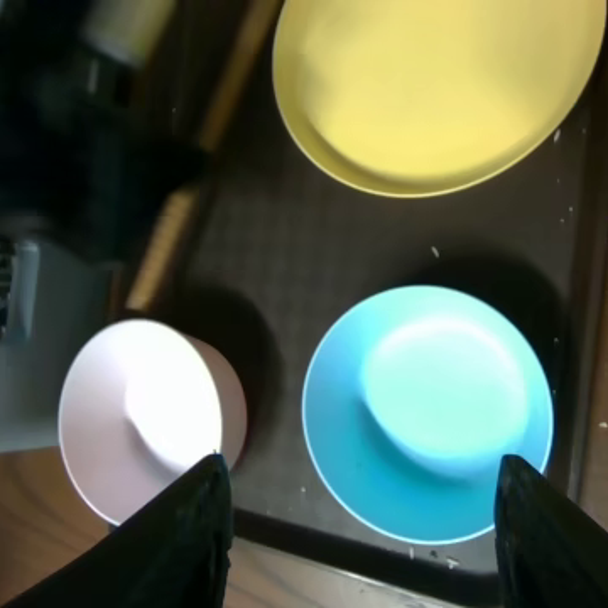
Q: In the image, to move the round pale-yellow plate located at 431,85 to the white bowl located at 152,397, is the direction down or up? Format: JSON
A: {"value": "down"}
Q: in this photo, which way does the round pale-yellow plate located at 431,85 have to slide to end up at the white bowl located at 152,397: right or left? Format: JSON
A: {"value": "left"}
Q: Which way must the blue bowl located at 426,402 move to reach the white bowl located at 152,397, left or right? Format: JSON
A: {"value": "left"}
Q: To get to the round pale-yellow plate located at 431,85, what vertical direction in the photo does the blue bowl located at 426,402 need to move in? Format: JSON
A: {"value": "up"}
